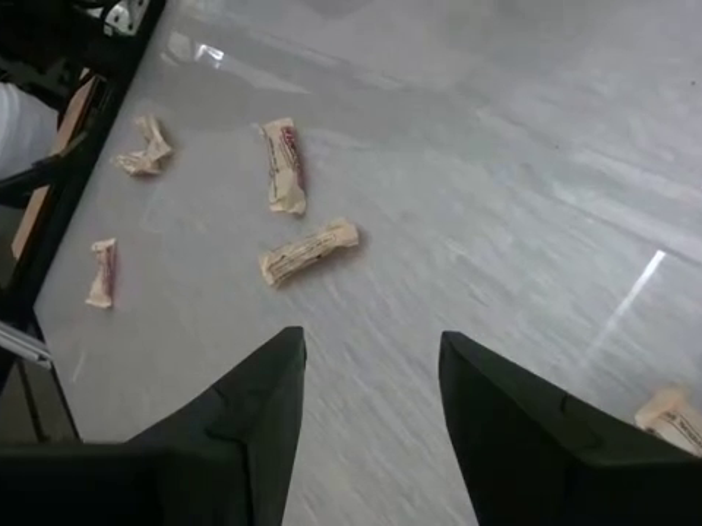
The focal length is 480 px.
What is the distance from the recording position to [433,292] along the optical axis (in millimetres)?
278

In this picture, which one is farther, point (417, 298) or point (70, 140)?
point (70, 140)

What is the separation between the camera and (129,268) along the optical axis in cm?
49.5

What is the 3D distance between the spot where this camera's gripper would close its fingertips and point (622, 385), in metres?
0.16

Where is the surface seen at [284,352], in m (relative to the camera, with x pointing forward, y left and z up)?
(0.089, 0.013, -0.017)

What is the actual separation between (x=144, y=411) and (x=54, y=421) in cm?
19.1

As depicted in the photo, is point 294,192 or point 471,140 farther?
point 294,192

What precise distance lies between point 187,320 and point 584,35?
355mm

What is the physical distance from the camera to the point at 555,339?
0.766 ft

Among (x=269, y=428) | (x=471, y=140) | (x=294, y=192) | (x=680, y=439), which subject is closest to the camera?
(x=269, y=428)

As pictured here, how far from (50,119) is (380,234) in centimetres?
222.8

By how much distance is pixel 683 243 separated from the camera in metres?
0.21

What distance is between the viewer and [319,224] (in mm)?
342

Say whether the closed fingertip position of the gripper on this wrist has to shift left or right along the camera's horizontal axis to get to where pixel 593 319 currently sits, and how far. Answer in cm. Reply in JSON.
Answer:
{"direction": "right", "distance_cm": 10.7}

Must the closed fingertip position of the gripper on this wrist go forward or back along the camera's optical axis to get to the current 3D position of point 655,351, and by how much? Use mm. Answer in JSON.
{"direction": "forward", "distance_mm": 99}

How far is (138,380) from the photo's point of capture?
443mm

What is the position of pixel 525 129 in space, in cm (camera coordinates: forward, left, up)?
(26.3, -9.5, 7.3)

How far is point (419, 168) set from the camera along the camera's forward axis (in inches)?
11.83

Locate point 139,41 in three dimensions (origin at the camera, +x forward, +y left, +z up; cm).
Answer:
(56.8, 25.9, 27.1)

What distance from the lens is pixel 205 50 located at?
0.49 m

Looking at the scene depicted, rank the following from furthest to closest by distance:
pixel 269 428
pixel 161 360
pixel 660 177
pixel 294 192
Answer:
1. pixel 161 360
2. pixel 294 192
3. pixel 660 177
4. pixel 269 428

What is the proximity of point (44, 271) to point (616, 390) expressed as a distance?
683 millimetres

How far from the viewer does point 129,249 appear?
0.50 metres

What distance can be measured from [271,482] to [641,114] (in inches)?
9.54

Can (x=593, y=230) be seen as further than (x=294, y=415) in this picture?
Yes

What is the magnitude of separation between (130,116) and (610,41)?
517 mm

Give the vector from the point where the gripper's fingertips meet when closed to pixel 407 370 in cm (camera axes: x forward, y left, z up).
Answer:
(16.8, -2.7, -4.3)
